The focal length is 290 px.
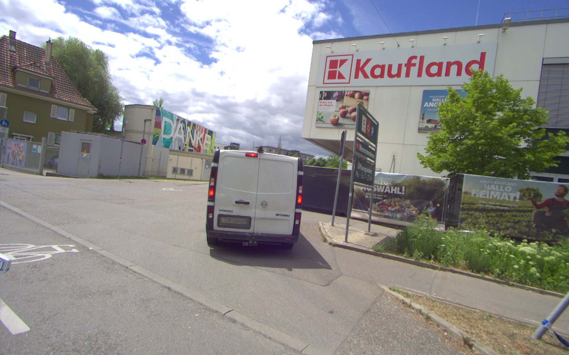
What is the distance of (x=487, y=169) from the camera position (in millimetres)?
10735

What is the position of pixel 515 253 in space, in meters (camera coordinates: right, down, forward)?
(4.71, 1.35, 6.01)

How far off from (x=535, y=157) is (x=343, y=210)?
709 cm

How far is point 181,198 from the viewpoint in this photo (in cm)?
1308

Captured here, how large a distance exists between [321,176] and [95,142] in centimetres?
1469

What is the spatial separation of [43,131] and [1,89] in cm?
459

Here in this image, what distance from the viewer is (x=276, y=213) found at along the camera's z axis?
548 centimetres

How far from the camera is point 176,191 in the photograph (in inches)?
612

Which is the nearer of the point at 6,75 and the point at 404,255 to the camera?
the point at 404,255

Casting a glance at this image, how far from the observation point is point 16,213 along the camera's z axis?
712cm

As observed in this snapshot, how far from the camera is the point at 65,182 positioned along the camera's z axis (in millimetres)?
14617

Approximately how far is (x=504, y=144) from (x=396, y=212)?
4.35m

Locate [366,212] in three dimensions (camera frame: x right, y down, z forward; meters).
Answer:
(3.30, 1.06, 11.95)

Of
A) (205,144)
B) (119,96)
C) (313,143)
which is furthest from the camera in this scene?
(205,144)

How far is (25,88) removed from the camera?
2842 cm

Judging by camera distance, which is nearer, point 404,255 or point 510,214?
point 404,255

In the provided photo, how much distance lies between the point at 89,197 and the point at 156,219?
4.54 meters

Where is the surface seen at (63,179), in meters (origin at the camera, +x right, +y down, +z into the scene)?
(-12.48, -0.30, 16.41)

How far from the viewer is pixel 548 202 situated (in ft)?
30.1

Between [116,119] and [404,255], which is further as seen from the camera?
[116,119]

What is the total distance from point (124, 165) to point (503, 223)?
70.6 ft

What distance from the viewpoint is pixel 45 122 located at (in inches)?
1163

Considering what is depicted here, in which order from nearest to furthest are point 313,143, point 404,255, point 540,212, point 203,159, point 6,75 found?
point 404,255 → point 540,212 → point 313,143 → point 6,75 → point 203,159
